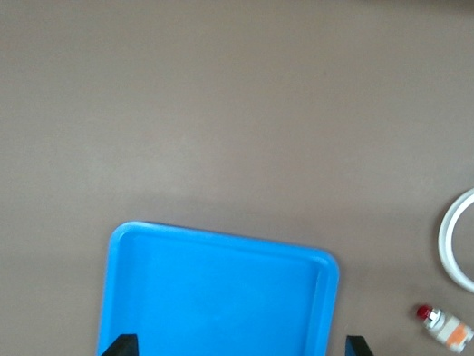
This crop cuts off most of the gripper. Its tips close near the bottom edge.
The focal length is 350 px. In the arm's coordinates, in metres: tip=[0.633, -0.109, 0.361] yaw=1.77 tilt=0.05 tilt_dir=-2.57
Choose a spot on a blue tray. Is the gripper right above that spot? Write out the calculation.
Blue tray: pixel (227, 312)
Going straight down, the gripper lands at: (261, 253)
Gap right in the image ≈ -0.054 m
Gap up in the image ≈ -0.090 m
Image right, in the arm's axes = (cos(yaw), sin(yaw)) = (cos(1.77), sin(1.77)) = (-0.198, 0.980)
Image up, in the arm's axes = (-sin(yaw), cos(yaw)) = (-0.980, -0.198)
Move = gap right * image right + gap up * image up = -0.054 * (-0.198, 0.980) + (-0.090) * (-0.980, -0.198) = (0.099, -0.035) m
New position = tip + move = (0.633, -0.109) + (0.099, -0.035) = (0.732, -0.144) m
Distance to move = sqrt(0.099^2 + (-0.035)^2) = 0.105 m
Lined up (within 0.02 m)? 0.105 >= 0.02, so no
